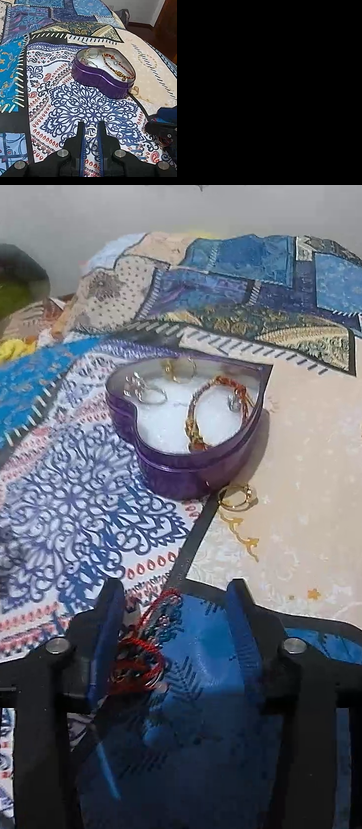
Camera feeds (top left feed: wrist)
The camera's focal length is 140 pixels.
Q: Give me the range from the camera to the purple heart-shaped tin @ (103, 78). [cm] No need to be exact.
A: 20
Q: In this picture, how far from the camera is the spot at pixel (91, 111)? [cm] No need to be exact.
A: 19
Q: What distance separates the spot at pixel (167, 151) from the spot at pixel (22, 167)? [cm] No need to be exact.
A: 17
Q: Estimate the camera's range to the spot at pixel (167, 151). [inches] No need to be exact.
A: 6
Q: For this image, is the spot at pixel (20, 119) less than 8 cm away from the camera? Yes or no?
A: no
